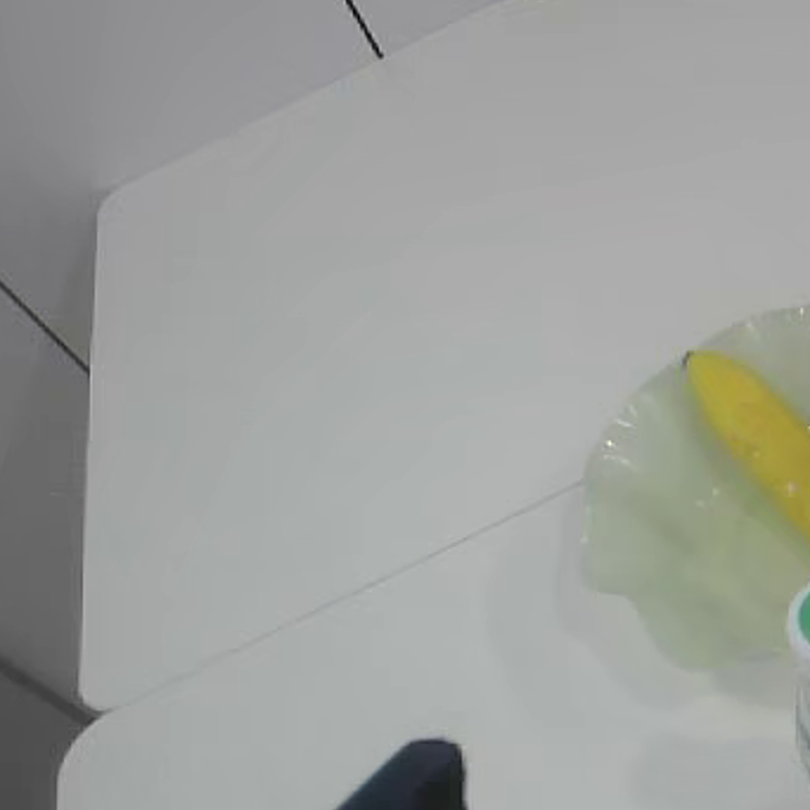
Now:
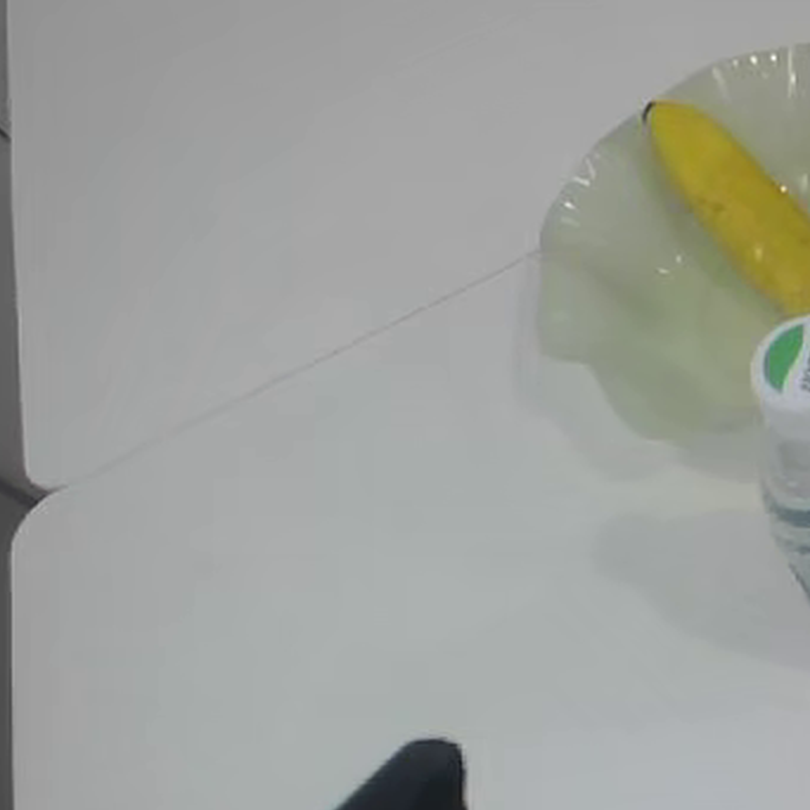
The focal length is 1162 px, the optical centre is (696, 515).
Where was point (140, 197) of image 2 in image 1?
[211, 430]
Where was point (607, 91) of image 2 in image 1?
[648, 336]
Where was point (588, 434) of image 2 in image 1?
[626, 660]
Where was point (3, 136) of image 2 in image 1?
[82, 366]
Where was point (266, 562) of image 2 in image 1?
[308, 786]
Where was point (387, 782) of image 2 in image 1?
on the gripper
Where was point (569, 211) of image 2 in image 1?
[611, 449]
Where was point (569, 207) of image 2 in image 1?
[611, 445]
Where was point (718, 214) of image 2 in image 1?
[752, 453]
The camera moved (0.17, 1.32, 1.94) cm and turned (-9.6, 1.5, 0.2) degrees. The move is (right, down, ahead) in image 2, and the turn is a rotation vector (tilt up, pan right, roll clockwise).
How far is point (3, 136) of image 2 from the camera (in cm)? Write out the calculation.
Same point in image 1: (82, 366)
Lens distortion: too large to triangulate
Estimated depth ≈ 106.4 cm
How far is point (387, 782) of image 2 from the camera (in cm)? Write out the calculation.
Same point in image 1: it moves with the camera, so can't triangulate
Estimated depth ≈ 10.6 cm
